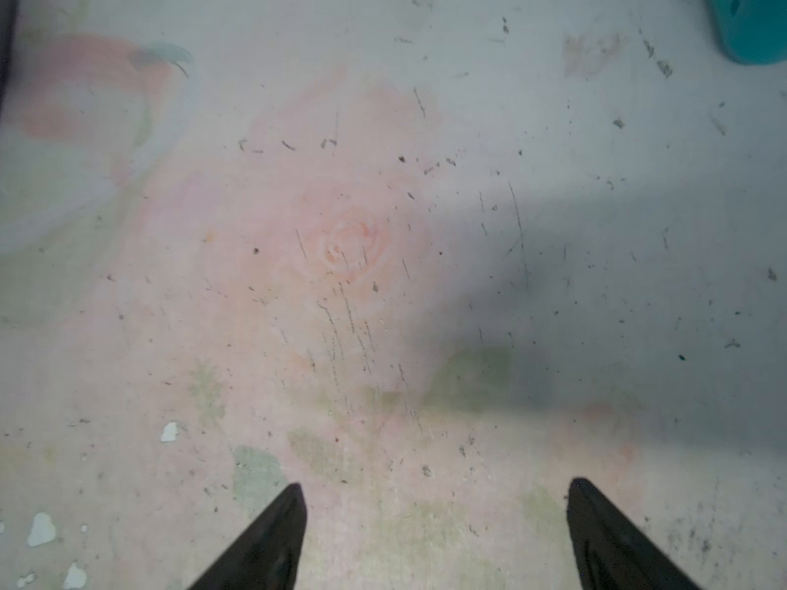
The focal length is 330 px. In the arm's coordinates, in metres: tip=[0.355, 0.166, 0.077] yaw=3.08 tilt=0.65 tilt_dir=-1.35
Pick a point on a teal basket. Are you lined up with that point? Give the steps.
Teal basket: pixel (771, 31)
Where the gripper would land if lowered straight down: (457, 440)
Offset right in the picture ~ 0.129 m
Offset up in the picture ~ 0.156 m
Picture right, in the arm's axes = (cos(yaw), sin(yaw)) = (cos(3.08), sin(3.08)) = (-0.998, 0.062)
Picture up, in the arm's axes = (-sin(yaw), cos(yaw)) = (-0.062, -0.998)
Move = offset right * picture right + offset up * picture up = 0.129 * (-0.998, 0.062) + 0.156 * (-0.062, -0.998) = (-0.138, -0.148) m
Goal = tip + move = (0.355, 0.166) + (-0.138, -0.148) = (0.217, 0.018) m
Distance to move = sqrt((-0.138)**2 + (-0.148)**2) = 0.202 m
Lined up (within 0.02 m)? 0.202 >= 0.02, so no
